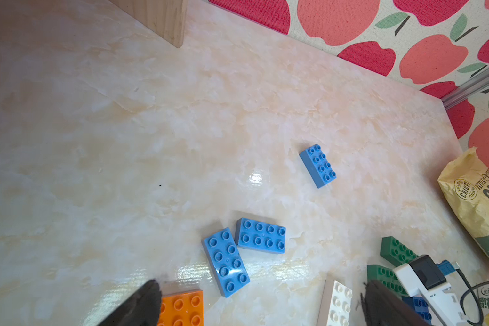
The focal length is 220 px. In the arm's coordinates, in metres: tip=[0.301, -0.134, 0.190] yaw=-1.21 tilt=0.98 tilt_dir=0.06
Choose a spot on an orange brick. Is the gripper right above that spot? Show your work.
Orange brick: pixel (181, 312)
Going straight down, the gripper lands at: (200, 281)
Gap right in the image ~ -0.017 m
Gap up in the image ~ -0.026 m
Image right, in the arm's axes = (cos(yaw), sin(yaw)) = (cos(-1.21), sin(-1.21)) = (0.353, -0.936)
Image up, in the arm's axes = (-sin(yaw), cos(yaw)) = (0.936, 0.353)
Move = gap right * image right + gap up * image up = -0.017 * (0.353, -0.936) + (-0.026) * (0.936, 0.353) = (-0.030, 0.007) m
Target = tip + move = (0.301, -0.134) + (-0.030, 0.007) = (0.271, -0.127) m
Distance to move = sqrt((-0.030)**2 + 0.007**2) = 0.031 m
Lined up (within 0.02 m)? 0.031 >= 0.02, so no
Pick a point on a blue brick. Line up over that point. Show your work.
Blue brick: pixel (228, 271)
Going straight down, the gripper lands at: (200, 281)
Gap right in the image ~ 0.026 m
Gap up in the image ~ 0.009 m
Image right, in the arm's axes = (cos(yaw), sin(yaw)) = (cos(-1.21), sin(-1.21)) = (0.353, -0.936)
Image up, in the arm's axes = (-sin(yaw), cos(yaw)) = (0.936, 0.353)
Move = gap right * image right + gap up * image up = 0.026 * (0.353, -0.936) + 0.009 * (0.936, 0.353) = (0.018, -0.021) m
Target = tip + move = (0.301, -0.134) + (0.018, -0.021) = (0.319, -0.155) m
Distance to move = sqrt(0.018**2 + (-0.021)**2) = 0.028 m
Lined up before moving (within 0.02 m)? 0.028 >= 0.02, so no
